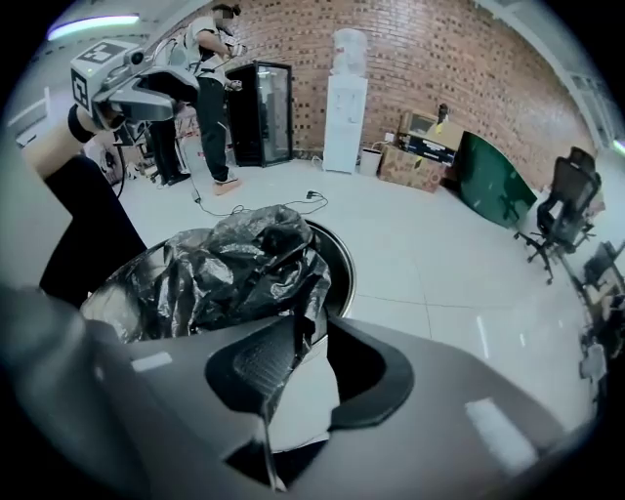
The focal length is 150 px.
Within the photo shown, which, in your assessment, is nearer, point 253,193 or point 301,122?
point 253,193

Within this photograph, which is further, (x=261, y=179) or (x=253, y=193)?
(x=261, y=179)

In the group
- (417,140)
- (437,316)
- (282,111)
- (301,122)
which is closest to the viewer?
(437,316)

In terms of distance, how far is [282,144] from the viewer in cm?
144.8

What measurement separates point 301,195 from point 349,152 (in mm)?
677

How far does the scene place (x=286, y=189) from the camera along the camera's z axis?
1.042 meters

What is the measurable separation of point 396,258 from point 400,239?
0.488 ft

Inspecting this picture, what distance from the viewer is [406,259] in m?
0.609

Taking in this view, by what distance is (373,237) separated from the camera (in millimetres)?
704

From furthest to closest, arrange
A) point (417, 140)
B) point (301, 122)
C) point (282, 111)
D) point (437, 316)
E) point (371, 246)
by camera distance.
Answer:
1. point (301, 122)
2. point (282, 111)
3. point (417, 140)
4. point (371, 246)
5. point (437, 316)

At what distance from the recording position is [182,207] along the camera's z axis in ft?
2.967

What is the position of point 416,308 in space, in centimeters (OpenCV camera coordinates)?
(37.6, 23.2, 44.6)

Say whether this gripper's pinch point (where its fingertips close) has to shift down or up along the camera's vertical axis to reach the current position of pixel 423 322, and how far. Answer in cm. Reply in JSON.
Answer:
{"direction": "down", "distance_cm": 22.0}

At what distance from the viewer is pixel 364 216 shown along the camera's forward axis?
83.1 cm

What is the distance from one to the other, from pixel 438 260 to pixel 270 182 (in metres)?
1.277

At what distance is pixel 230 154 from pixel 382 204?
182.4 cm

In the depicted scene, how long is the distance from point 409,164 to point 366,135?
604mm

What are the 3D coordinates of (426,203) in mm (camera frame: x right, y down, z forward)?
(944, -340, 1029)

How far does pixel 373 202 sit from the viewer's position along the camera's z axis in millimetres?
955

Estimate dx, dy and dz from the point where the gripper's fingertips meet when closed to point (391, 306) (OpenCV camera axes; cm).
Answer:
(28.0, 16.3, 35.1)

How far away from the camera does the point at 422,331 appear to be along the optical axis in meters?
0.385

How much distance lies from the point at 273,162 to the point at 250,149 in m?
0.294

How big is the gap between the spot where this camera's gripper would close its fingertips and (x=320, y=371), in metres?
0.364

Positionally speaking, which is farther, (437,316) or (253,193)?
(253,193)

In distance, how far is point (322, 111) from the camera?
127.5 cm

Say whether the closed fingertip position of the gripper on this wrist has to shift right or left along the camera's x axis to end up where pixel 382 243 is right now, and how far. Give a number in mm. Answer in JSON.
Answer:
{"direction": "right", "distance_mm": 343}

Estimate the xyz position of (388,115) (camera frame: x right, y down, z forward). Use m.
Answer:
(0.785, -1.346, 1.145)
